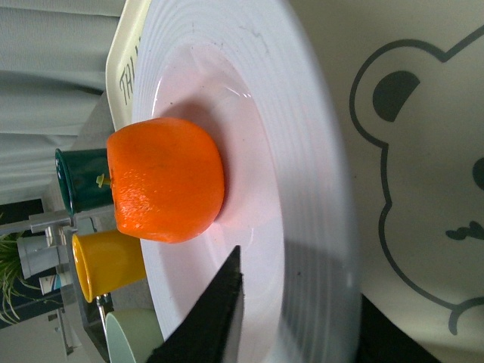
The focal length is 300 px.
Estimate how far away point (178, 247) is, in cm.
21.7
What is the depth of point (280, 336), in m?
0.09
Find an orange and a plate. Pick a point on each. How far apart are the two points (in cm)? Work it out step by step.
Orange: pixel (163, 160), depth ≈ 15.1 cm
Plate: pixel (291, 213), depth ≈ 7.8 cm
Difference across the image ≈ 5.6 cm
Depth difference = 15.1 - 7.8 = 7.3 cm
Straight-line distance = √(difference across the image² + depth difference²) = √(5.6² + 7.3²) = 9.2 cm
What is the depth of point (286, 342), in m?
0.09
